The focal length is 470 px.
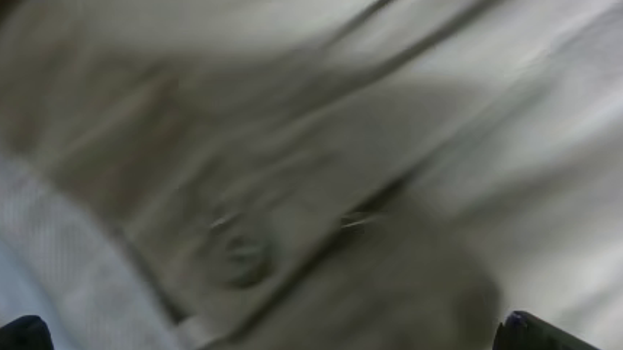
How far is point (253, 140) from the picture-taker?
0.386ft

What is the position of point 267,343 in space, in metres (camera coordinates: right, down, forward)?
(-0.011, 0.043, 0.119)

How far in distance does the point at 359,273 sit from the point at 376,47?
5.6 cm

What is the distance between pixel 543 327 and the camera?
0.283 ft

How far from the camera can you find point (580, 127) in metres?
0.12

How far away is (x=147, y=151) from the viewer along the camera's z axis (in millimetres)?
118

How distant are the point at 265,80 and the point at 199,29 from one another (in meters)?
0.02

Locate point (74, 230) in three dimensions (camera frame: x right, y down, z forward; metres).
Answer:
(-0.062, 0.014, 0.119)

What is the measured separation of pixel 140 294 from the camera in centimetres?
11.8

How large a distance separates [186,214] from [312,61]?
50 millimetres

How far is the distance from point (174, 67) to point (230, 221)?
4.1 cm

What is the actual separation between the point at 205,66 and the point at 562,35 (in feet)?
0.28

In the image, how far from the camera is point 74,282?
0.12 metres

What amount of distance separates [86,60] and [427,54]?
0.09 meters

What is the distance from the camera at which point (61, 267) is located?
0.12 metres

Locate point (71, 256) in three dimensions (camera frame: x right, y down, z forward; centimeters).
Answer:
(-6.3, 2.1, 11.8)

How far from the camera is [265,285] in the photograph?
0.12 metres

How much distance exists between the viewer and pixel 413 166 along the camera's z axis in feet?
0.39
